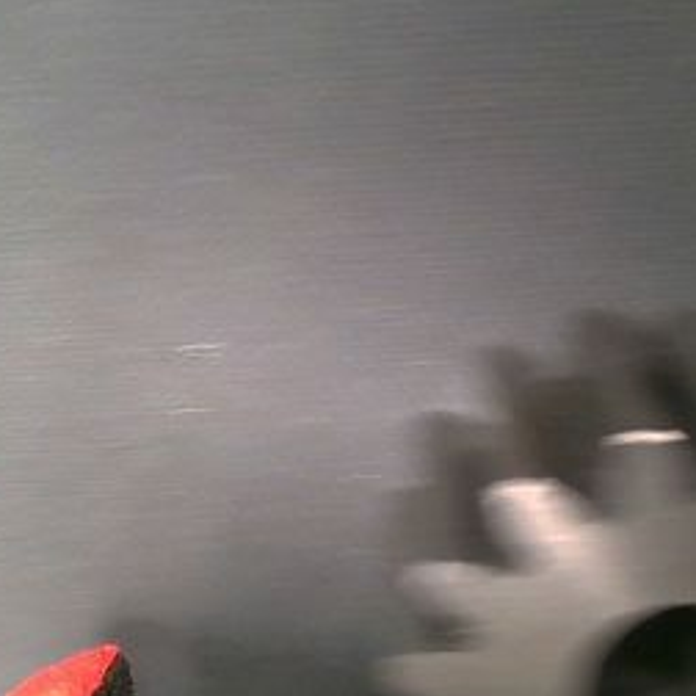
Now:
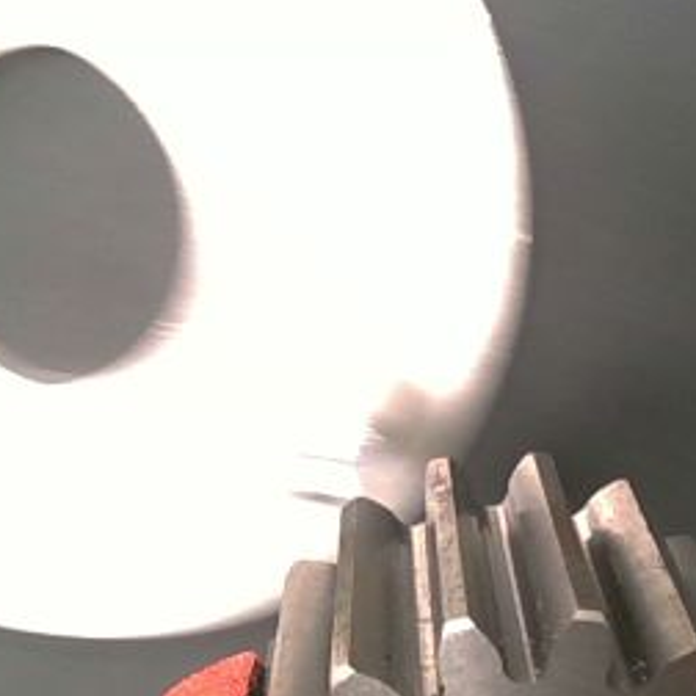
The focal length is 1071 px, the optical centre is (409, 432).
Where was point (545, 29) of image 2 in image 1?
out of view
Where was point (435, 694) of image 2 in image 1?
moved
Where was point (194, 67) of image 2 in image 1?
out of view
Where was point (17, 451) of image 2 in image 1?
out of view
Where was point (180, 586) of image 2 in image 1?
out of view
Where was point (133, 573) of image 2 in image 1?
out of view
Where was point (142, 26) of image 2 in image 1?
out of view
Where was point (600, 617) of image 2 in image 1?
on the gripper
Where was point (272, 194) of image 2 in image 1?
out of view
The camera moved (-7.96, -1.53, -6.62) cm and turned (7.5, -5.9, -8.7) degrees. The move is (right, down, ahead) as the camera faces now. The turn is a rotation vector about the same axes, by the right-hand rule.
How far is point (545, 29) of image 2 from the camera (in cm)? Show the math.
In image 1: out of view, so can't triangulate
Estimated depth ≈ 14.4 cm
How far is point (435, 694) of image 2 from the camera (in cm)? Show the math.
In image 1: it moved, so can't triangulate
Estimated depth ≈ 7.5 cm
